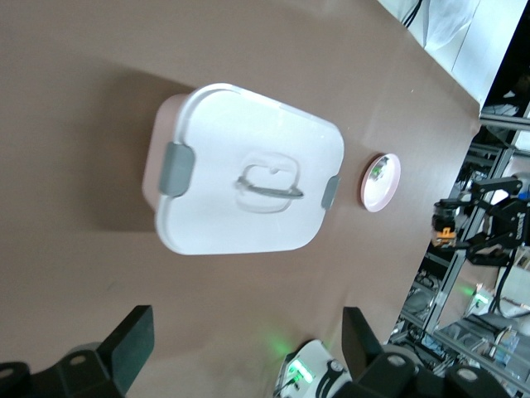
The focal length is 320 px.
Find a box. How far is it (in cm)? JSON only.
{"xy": [224, 149], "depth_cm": 42.7}
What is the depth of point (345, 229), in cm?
96.1
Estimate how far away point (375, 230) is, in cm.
108.0
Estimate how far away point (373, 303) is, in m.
1.26
